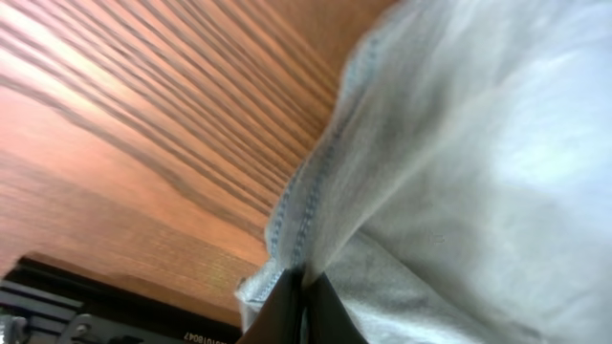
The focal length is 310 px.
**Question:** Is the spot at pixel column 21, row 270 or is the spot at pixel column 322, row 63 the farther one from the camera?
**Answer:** The spot at pixel column 21, row 270 is the more distant one.

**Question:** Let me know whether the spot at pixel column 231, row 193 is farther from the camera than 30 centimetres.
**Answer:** no

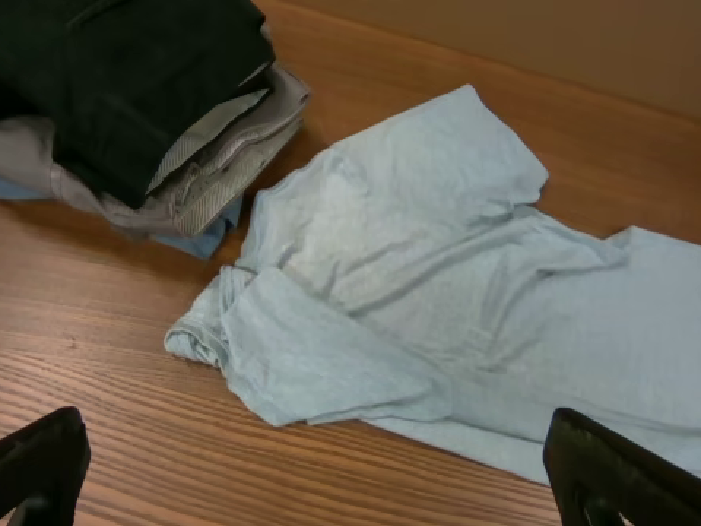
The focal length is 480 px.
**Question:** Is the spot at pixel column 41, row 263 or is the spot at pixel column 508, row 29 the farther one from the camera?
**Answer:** The spot at pixel column 508, row 29 is the more distant one.

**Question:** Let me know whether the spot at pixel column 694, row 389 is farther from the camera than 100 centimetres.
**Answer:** no

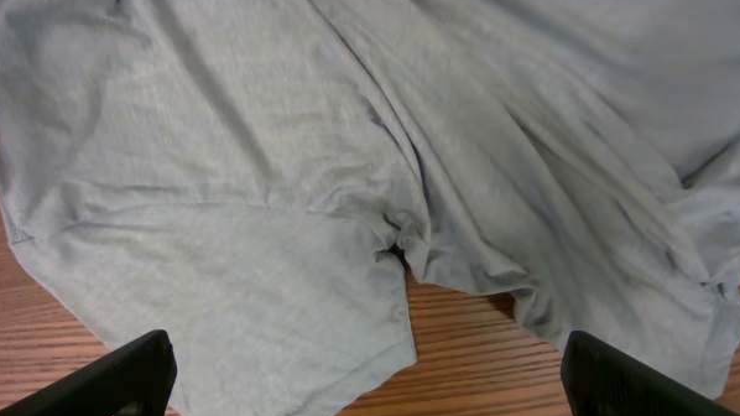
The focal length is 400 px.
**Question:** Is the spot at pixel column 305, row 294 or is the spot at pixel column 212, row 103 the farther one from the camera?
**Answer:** The spot at pixel column 305, row 294 is the more distant one.

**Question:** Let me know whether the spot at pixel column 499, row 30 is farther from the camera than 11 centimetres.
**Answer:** yes

